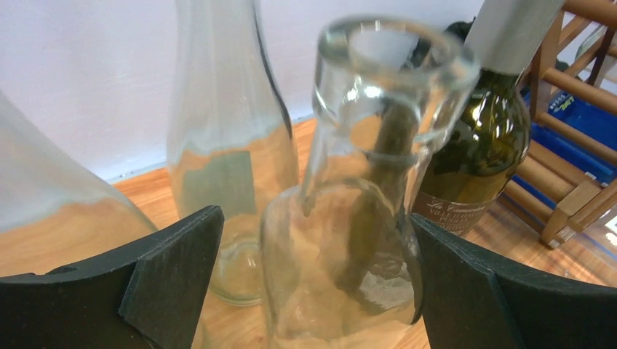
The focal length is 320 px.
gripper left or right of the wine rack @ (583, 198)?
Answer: left
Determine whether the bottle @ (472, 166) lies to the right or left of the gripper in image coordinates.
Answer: right
